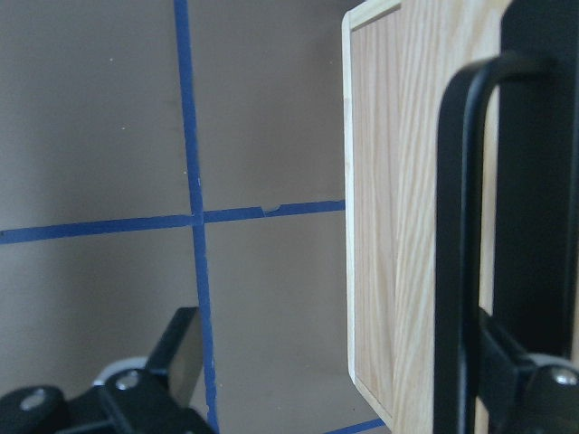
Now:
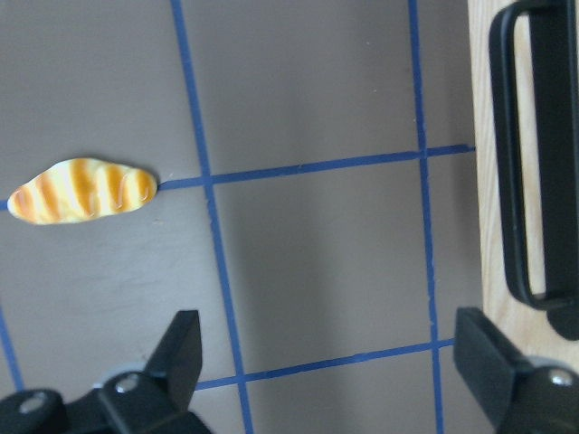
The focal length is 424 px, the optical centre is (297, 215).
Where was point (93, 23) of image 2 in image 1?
out of view
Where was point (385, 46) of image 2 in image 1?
[139, 65]
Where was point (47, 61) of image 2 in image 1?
out of view
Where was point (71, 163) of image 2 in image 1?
out of view
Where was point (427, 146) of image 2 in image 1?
[204, 208]
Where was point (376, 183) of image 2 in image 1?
[127, 257]
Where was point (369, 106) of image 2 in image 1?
[114, 148]
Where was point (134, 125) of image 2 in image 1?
out of view
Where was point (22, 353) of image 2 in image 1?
out of view
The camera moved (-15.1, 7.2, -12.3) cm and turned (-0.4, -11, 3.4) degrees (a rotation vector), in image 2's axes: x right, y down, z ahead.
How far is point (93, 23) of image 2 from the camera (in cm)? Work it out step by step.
Match in image 1: out of view, so can't triangulate
Depth ≈ 39.7 cm
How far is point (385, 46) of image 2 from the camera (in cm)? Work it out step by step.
Match in image 1: (139, 65)
Lens distortion: small
Corrected for the turn = (139, 65) rotated by (0.4, 11, -3.4) degrees = (218, 76)
Parallax in x = 218 - 385 = -167 px
Pixels from centre = 218 - 297 = -79 px
Depth = (focal length × move right - pixels from centre × move ahead) / parallax = (424 × (-15.1) - (-79) × (-12.3)) / (-167) = (-6402.4 - 971.7) / (-167) = -7374.1 / (-167) = 44.2 cm
